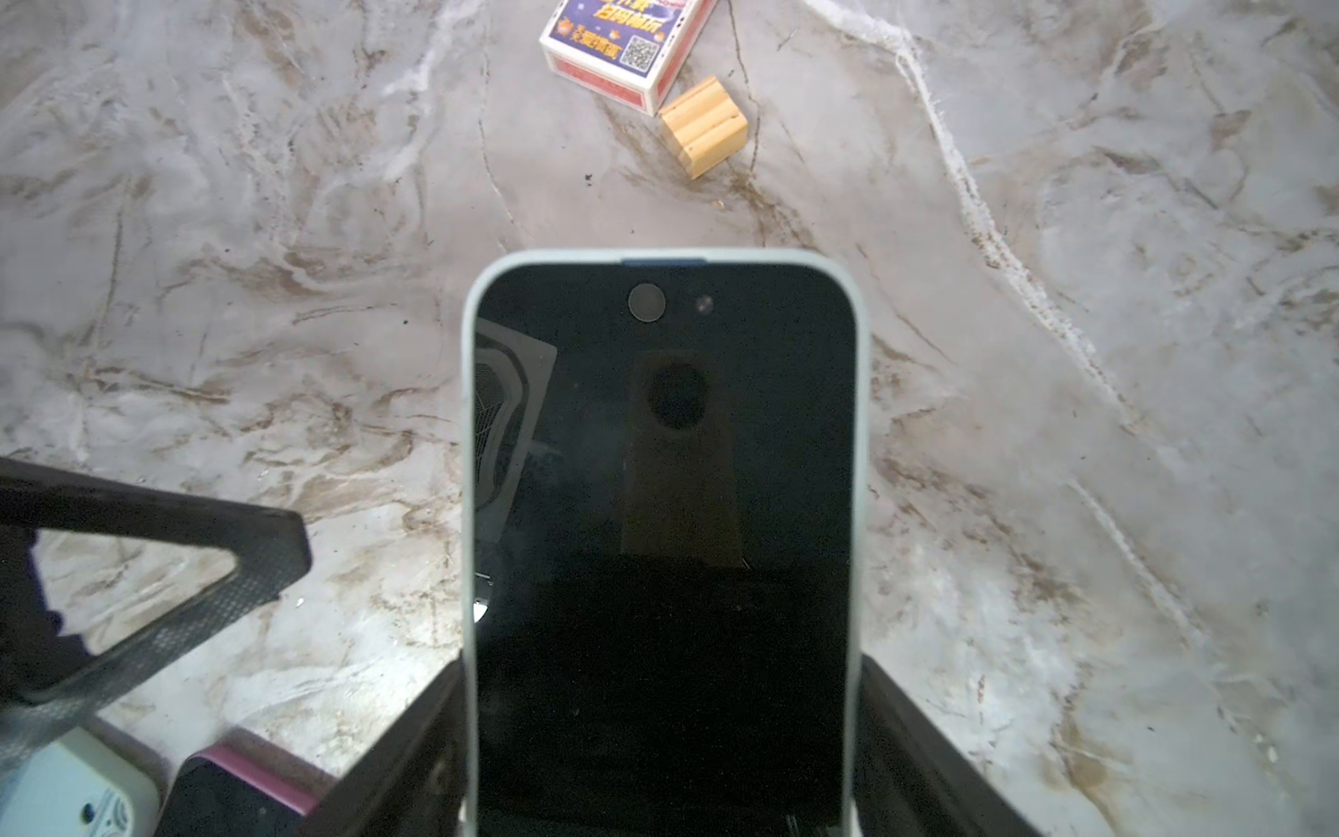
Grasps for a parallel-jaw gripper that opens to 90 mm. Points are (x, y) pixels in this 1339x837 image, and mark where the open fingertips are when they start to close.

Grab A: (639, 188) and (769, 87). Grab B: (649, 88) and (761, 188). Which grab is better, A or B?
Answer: A

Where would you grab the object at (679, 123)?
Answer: [[656, 167], [750, 104]]

